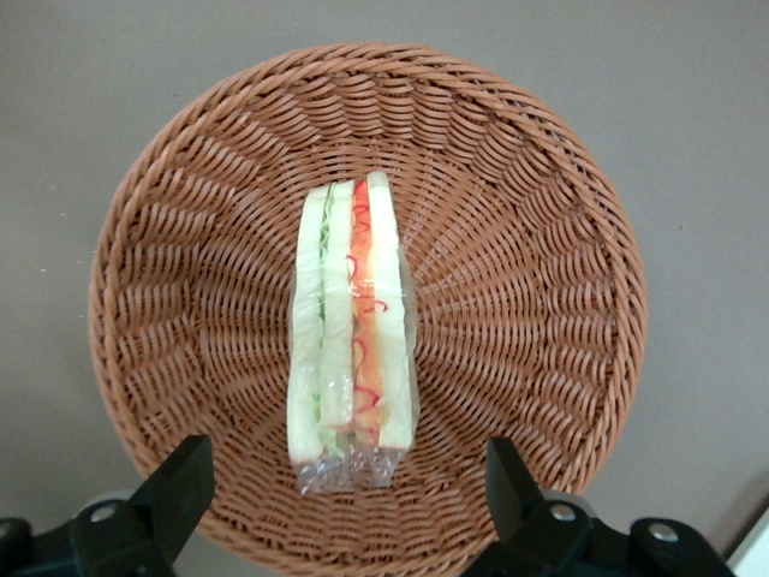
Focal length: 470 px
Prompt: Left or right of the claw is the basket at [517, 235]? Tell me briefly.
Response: It's right for the basket.

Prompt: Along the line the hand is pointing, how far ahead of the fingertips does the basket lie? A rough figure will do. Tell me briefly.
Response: Around 0.13 metres forward.

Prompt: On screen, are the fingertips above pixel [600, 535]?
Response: Yes.

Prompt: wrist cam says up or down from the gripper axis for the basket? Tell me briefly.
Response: In the picture, up.

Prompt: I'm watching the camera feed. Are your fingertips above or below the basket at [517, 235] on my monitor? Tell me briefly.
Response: The fingertips appear below the basket at [517, 235] in the photo.

